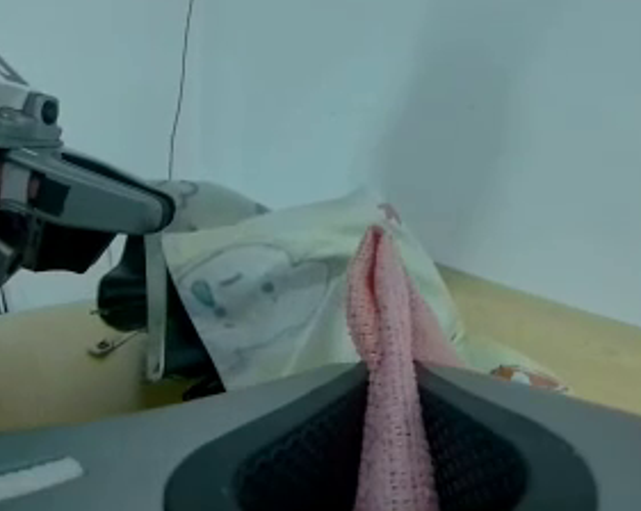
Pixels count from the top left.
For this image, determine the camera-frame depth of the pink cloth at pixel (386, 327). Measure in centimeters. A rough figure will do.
Roughly 10 cm from the viewpoint.
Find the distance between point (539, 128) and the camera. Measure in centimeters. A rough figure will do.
The depth is 35 cm.
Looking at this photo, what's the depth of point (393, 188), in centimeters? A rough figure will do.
Point (393, 188) sits about 58 cm away.
